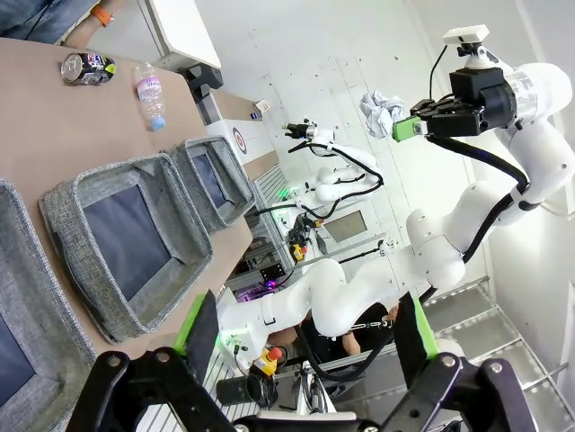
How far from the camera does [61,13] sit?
436 millimetres

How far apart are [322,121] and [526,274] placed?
2700mm

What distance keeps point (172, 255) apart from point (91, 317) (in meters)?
0.25

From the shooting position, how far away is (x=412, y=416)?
0.254ft

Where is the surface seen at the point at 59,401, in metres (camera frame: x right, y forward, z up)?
(-0.233, 0.231, -0.182)

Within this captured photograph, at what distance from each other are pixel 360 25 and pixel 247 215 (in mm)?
2641

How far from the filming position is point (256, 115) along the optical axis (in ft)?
8.76

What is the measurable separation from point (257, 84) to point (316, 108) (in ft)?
2.40

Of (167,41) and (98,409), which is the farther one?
(167,41)

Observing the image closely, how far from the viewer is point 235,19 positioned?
317.2 cm

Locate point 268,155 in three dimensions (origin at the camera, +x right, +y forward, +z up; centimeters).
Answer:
(-18.9, 257.2, 51.7)

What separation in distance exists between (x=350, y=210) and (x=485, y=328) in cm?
222.6

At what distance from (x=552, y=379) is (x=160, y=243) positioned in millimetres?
3632

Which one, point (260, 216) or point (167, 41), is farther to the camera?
point (260, 216)

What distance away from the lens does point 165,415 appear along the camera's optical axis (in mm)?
577

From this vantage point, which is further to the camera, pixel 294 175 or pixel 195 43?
pixel 294 175

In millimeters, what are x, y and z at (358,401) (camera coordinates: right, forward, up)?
(647, 2827, -1775)

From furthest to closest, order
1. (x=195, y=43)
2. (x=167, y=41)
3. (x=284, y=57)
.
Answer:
(x=284, y=57) → (x=195, y=43) → (x=167, y=41)

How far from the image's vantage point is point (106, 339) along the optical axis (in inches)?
14.81

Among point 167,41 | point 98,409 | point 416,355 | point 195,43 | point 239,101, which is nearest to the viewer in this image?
point 98,409

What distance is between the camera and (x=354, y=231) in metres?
2.94

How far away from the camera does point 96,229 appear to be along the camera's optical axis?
42.9cm

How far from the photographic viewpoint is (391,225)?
3654 mm
